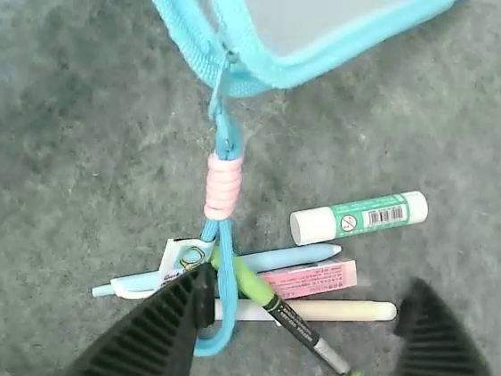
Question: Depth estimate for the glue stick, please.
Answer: about 0.236 metres

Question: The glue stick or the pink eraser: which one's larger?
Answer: the glue stick

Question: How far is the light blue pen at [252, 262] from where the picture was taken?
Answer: about 0.233 metres

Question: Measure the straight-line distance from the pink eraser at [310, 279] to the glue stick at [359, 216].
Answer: about 0.047 metres

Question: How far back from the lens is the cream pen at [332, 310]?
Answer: about 0.241 metres

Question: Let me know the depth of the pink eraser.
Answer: about 0.234 metres

